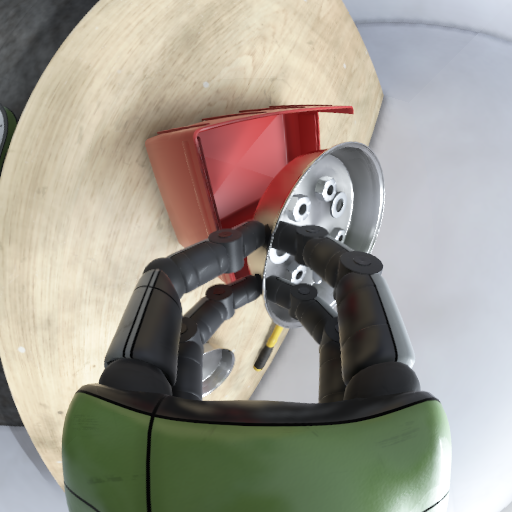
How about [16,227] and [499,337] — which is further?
[499,337]

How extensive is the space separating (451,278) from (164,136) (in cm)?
63.1

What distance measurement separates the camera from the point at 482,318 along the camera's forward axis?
1.105 ft

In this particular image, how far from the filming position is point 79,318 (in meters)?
0.22

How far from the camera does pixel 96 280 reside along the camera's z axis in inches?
8.80

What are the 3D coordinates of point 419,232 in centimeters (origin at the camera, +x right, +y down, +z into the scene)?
(42.4, -6.1, 48.0)

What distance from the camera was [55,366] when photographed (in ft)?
0.66

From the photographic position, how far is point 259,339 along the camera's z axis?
560mm

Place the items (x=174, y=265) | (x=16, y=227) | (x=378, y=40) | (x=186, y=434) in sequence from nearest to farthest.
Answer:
(x=186, y=434)
(x=174, y=265)
(x=16, y=227)
(x=378, y=40)

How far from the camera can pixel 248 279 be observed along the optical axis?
13.7 cm

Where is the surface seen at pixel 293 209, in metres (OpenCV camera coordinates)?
(0.024, -0.030, 0.142)

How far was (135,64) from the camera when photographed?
6.00 inches

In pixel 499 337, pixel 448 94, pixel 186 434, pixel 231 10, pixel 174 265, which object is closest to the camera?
pixel 186 434

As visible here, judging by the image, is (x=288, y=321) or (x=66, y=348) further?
(x=66, y=348)

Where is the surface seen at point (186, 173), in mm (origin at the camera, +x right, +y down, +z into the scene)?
(-53, -63, 159)

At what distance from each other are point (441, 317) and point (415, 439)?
1.950ft

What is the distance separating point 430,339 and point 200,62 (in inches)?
27.63

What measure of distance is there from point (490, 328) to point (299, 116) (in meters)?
0.64

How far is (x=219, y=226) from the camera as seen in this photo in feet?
0.59

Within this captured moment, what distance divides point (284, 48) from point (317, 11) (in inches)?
6.65

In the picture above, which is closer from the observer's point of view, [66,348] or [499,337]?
[66,348]

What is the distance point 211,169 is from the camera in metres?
0.28

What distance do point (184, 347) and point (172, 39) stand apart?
300 mm
